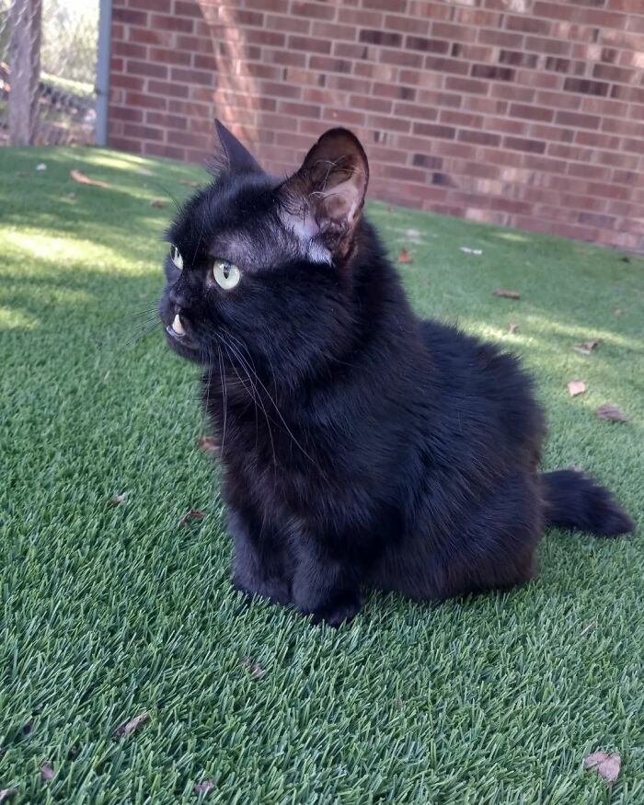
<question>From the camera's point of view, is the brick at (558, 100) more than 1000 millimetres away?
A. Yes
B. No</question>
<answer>A.</answer>
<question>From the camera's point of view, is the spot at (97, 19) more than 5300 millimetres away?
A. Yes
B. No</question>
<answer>B.</answer>
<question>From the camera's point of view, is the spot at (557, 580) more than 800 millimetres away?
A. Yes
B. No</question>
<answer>A.</answer>
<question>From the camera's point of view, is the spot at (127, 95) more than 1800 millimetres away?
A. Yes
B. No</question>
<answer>A.</answer>
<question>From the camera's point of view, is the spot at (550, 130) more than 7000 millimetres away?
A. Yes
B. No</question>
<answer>B.</answer>
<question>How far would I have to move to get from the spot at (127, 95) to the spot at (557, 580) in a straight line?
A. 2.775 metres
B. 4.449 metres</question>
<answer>A.</answer>
